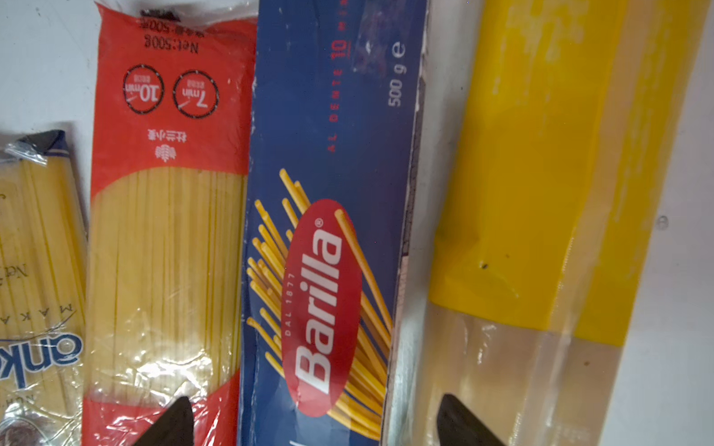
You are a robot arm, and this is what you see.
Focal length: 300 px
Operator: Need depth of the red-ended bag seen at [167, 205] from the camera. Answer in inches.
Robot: 5.2
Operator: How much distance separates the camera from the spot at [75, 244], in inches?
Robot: 5.9
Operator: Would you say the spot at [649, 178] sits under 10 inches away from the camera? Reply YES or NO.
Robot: YES
